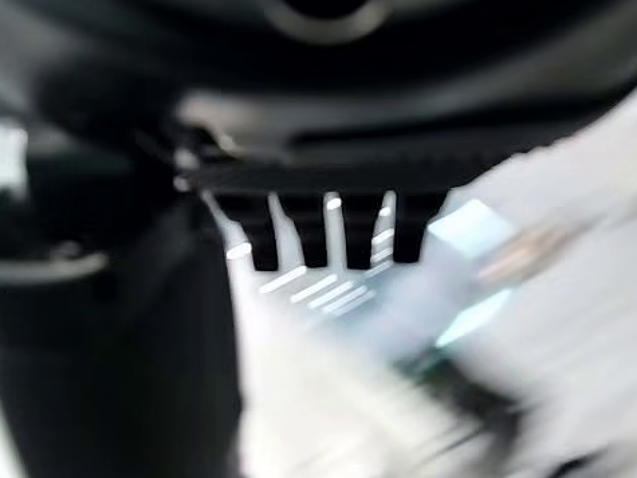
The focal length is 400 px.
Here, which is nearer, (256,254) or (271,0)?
(271,0)

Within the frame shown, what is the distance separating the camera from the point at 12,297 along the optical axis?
0.164 feet

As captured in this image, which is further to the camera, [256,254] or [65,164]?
[256,254]

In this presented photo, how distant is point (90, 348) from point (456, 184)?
0.207 ft

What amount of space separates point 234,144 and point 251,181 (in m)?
0.01

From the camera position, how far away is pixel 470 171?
6.7 centimetres

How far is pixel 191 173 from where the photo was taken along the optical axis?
0.221 ft

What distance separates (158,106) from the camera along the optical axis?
0.06m

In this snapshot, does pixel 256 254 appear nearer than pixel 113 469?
No

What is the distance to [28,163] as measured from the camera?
5.6cm

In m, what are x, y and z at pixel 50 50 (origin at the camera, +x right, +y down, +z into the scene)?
(-0.030, -0.021, 0.050)

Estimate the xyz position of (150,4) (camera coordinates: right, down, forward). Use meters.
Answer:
(-0.017, -0.024, 0.047)

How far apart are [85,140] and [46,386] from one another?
0.03 meters

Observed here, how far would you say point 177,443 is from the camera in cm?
6.3

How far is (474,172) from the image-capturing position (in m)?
0.07

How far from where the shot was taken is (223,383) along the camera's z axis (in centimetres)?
7.3

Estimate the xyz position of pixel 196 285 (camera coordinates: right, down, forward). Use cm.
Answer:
(-2.0, 0.8, 6.7)

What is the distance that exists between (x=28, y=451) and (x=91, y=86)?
4.9 cm

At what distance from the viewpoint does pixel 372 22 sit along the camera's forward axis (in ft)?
0.15

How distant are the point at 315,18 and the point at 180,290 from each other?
41 mm
